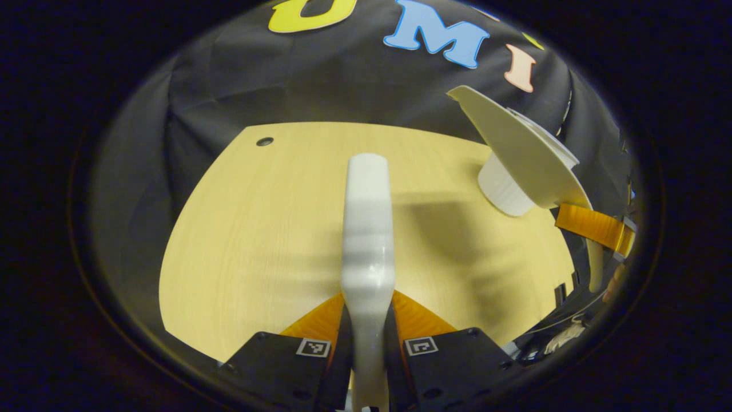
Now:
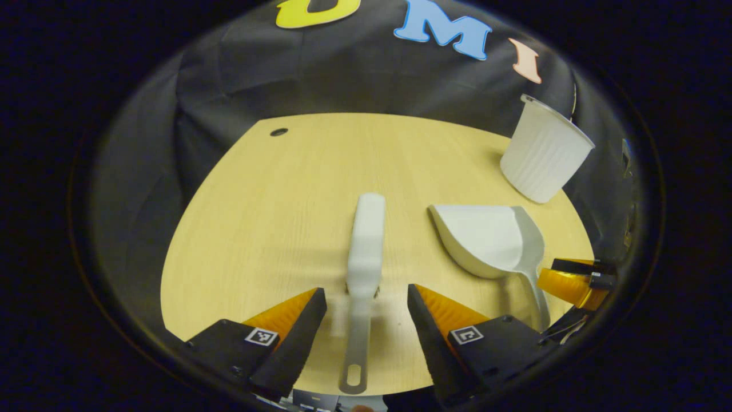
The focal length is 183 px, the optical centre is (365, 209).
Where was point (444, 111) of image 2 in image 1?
[425, 119]
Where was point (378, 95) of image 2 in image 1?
[362, 105]
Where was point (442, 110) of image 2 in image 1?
[423, 118]
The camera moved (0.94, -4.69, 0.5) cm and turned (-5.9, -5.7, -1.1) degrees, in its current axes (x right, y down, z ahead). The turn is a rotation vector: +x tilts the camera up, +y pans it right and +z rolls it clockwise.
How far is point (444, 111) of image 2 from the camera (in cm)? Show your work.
In image 1: (425, 119)
Lens distortion: too large to triangulate
Estimated depth: about 53.2 cm
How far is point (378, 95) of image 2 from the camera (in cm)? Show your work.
In image 1: (362, 105)
Lens distortion: too large to triangulate
Estimated depth: about 50.8 cm
